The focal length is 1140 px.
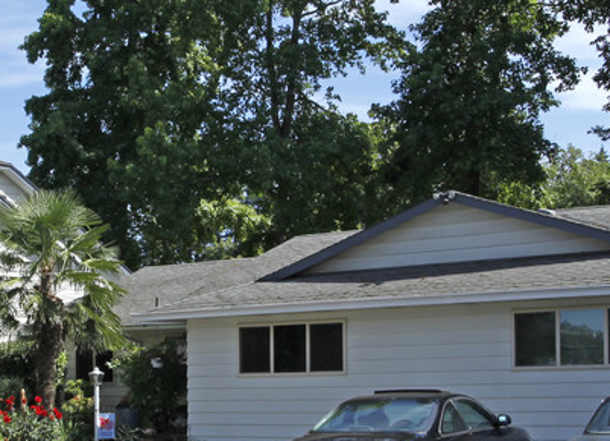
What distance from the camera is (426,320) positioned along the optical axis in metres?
18.7

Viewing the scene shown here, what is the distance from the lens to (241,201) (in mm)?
36983

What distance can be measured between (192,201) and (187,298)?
12.3m

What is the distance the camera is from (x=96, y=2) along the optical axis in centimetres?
3996

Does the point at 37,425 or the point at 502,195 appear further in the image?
the point at 502,195

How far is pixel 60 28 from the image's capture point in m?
39.4

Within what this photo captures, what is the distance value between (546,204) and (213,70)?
14.6 meters

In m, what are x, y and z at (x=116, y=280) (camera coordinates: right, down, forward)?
(-4.97, 1.58, 30.04)

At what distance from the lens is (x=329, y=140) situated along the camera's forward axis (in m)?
34.2

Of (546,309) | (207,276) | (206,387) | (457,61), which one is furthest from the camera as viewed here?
(457,61)

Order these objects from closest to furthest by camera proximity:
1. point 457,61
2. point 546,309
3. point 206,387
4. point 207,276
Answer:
point 546,309 < point 206,387 < point 207,276 < point 457,61

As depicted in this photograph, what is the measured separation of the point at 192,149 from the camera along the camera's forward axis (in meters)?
33.2

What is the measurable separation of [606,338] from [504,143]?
1720 cm

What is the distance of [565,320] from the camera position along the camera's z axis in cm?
1755

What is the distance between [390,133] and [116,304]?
13.5 metres

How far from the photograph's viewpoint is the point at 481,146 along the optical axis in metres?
34.0

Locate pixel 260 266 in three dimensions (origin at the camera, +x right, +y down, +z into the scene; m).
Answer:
(-1.03, 1.08, 26.68)

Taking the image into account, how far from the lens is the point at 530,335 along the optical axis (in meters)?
17.9

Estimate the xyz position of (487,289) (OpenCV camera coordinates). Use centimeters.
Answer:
(279, 106, 1750)

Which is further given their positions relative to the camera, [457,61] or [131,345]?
[457,61]

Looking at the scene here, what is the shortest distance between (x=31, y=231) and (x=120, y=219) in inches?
645

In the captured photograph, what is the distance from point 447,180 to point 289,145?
17.1 feet

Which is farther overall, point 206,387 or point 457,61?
point 457,61
